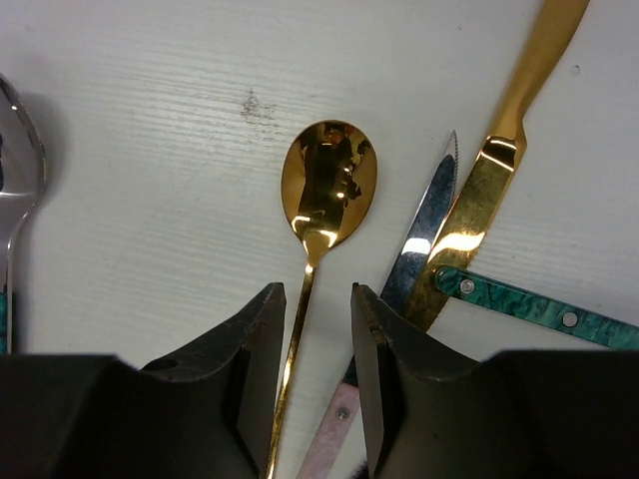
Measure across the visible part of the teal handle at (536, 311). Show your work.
Real size ≈ 1.2 cm
Opposite edges: (533, 322), (542, 296)
Size in the image = √((542 - 533)² + (322 - 296)²) = 28 px
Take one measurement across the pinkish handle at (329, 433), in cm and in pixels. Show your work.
Real size ≈ 1.3 cm
Opposite edges: (319, 429), (344, 440)
Size in the image = √((344 - 319)² + (440 - 429)²) = 27 px
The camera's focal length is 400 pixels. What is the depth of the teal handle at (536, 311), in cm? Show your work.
Distance = focal length × real size / size in the image = 400 × 1.2 / 28 = 17.1 cm
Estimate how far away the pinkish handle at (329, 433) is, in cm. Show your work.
Distance = focal length × real size / size in the image = 400 × 1.3 / 27 = 19.3 cm
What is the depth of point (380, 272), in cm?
17.5
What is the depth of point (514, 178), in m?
0.17
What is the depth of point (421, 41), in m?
0.17
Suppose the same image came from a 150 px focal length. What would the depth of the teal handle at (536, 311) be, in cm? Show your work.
Distance = focal length × real size / size in the image = 150 × 1.2 / 28 = 6.4 cm
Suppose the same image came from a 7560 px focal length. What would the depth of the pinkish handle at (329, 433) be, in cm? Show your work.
Distance = focal length × real size / size in the image = 7560 × 1.3 / 27 = 364.0 cm
